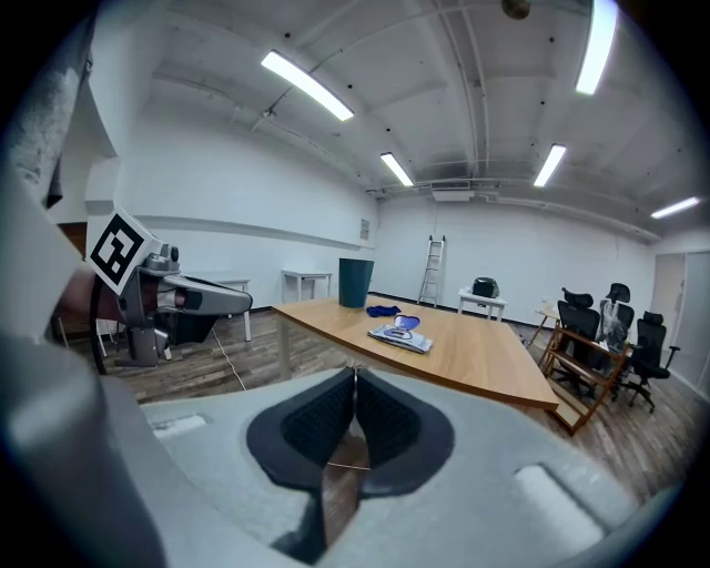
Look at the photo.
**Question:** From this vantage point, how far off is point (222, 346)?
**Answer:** 148.9 cm

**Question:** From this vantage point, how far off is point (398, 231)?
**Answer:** 468.6 cm

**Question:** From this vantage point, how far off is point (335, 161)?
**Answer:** 298.8 cm

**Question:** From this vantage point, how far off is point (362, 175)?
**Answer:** 355.2 cm

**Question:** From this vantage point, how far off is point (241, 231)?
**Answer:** 217.2 cm

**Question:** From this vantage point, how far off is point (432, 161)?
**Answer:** 298.7 cm

